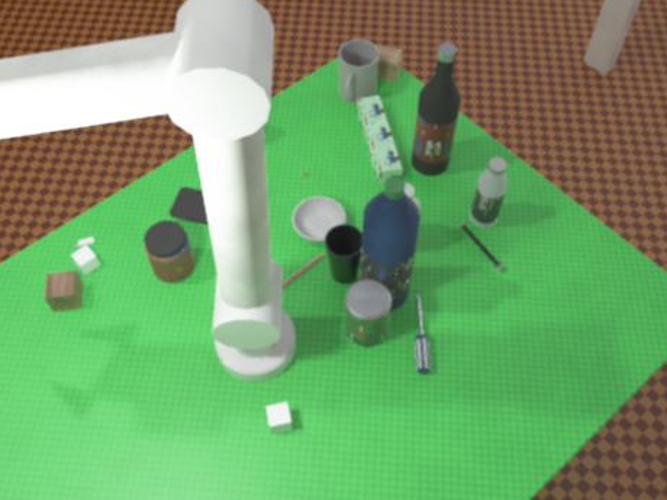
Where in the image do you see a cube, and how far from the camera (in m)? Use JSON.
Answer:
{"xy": [64, 290], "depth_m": 1.328}

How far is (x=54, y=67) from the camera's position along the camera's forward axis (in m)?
0.75

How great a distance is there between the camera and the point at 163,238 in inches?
52.10

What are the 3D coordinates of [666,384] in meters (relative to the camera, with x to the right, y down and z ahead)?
(0.843, 0.341, 1.975)

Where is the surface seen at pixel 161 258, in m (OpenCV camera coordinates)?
(-0.293, 0.015, 1.321)

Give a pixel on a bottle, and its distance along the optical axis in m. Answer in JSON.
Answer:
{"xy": [489, 194], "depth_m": 1.365}

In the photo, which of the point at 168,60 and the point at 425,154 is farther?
the point at 425,154

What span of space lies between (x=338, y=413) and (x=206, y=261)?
37.5 centimetres

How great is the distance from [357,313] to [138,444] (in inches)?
15.82

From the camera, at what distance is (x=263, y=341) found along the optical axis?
3.896ft

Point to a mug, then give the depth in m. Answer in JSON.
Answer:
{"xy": [357, 77], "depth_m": 1.556}

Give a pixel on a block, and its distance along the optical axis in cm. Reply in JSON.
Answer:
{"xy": [279, 418], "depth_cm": 122.1}

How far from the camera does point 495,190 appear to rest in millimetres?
1355

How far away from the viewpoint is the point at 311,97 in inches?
64.28

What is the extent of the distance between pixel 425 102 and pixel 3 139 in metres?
1.60

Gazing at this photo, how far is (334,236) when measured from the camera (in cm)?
134.4

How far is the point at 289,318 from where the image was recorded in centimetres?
131.8

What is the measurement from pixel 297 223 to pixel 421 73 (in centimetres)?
130.2

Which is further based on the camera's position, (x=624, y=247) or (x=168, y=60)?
(x=624, y=247)

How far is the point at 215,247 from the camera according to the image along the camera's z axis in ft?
3.36
